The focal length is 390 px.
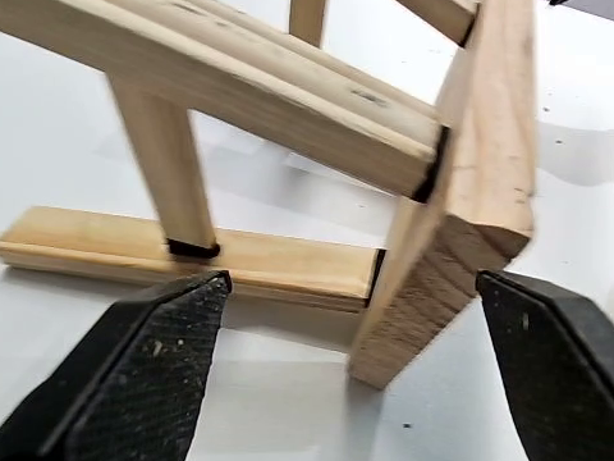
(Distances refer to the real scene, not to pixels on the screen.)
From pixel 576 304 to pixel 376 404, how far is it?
0.490 feet

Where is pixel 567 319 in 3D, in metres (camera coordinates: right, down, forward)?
(0.043, 0.015, 0.060)

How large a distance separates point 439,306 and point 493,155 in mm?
45

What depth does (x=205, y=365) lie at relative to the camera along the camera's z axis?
0.288 feet

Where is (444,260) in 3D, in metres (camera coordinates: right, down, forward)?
(0.034, 0.008, 0.094)

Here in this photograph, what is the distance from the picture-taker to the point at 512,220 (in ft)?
0.275

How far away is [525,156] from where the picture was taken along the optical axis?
0.320 ft

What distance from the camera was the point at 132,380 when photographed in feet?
0.200

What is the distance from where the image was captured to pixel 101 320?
7.0cm

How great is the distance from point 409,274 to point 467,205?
2.7 cm

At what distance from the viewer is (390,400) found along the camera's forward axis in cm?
19.3

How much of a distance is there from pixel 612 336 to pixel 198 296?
7.7 centimetres

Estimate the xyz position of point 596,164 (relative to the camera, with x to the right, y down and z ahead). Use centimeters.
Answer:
(26.5, -6.0, 33.8)

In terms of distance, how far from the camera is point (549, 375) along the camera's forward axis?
2.42 inches

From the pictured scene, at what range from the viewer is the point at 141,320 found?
67 mm

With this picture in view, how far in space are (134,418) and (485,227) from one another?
0.251 ft

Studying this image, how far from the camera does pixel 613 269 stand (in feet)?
0.877
